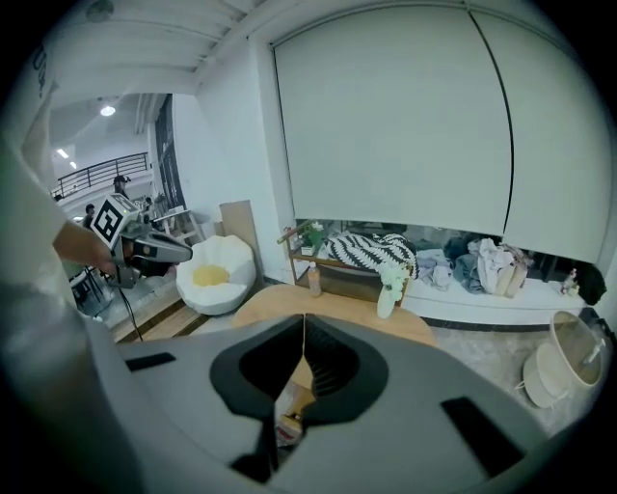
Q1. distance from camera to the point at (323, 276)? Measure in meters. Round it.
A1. 1.05 meters

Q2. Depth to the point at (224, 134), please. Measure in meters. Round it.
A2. 1.19 meters

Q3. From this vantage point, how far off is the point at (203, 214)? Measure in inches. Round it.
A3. 81 inches

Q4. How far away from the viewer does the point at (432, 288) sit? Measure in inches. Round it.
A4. 32 inches

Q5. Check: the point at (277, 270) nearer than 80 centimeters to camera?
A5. no

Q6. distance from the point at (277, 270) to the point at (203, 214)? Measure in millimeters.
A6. 1616 millimeters

